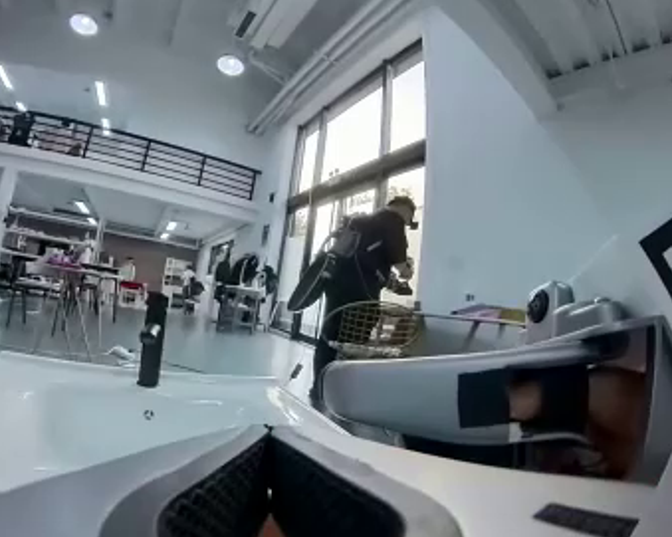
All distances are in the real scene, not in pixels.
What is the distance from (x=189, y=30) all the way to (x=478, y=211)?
20.317 ft

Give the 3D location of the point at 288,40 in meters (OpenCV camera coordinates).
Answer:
(-0.679, -4.180, 4.723)

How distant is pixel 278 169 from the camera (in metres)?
6.044

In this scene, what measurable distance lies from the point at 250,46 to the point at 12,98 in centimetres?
649.9

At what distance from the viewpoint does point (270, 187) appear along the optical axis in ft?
20.208

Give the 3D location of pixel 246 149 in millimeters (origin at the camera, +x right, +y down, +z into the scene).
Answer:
(-2000, -2828, 6565)

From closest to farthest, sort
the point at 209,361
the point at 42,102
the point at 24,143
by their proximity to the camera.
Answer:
the point at 209,361 < the point at 24,143 < the point at 42,102

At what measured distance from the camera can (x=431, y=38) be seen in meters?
3.167

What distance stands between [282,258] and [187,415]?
545.5 centimetres

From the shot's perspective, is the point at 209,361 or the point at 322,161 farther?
the point at 322,161

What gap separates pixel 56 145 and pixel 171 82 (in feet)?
9.300

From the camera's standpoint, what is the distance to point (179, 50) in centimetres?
508.0

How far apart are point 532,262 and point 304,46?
206.56 inches

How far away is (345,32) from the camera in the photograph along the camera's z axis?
12.836 feet

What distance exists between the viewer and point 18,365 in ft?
1.063

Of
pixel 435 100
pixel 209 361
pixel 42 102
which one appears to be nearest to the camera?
pixel 209 361

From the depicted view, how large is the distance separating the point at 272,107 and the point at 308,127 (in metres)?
0.865

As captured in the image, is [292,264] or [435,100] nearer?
[435,100]

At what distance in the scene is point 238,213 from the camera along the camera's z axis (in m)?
6.270

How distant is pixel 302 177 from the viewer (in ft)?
19.195

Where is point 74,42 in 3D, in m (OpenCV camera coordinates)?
(-5.144, -4.958, 3.904)

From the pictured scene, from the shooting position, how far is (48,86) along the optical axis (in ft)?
14.133
